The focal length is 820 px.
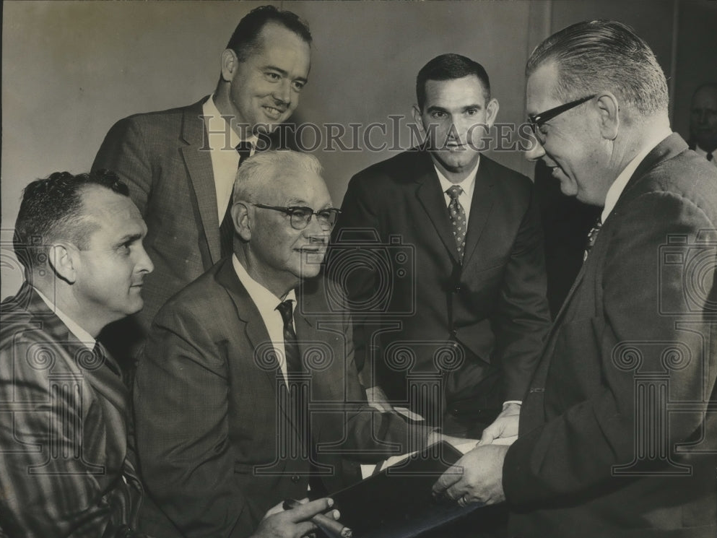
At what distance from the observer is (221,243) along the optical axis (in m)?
3.44

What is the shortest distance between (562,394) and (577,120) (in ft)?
3.53

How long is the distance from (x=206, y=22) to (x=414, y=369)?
1769 mm

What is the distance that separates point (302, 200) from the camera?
332 cm

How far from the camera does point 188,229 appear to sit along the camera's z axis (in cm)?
346

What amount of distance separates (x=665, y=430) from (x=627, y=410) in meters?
0.20

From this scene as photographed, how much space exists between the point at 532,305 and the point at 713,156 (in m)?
0.97

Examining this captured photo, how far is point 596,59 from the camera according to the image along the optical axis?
320cm

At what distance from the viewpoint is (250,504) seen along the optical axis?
3319 millimetres

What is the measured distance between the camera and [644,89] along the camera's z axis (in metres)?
3.19

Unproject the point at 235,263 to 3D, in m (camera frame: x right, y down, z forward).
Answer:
(-0.51, -0.02, 3.37)

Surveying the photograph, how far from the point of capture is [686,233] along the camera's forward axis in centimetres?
308

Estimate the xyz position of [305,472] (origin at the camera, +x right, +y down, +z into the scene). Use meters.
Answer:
(-0.22, 0.84, 3.39)

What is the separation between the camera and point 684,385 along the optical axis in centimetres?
312

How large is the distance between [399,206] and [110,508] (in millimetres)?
1696

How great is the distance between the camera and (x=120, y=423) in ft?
10.9

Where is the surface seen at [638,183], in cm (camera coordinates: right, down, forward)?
(105, -32, 307)

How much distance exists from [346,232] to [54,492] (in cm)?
156
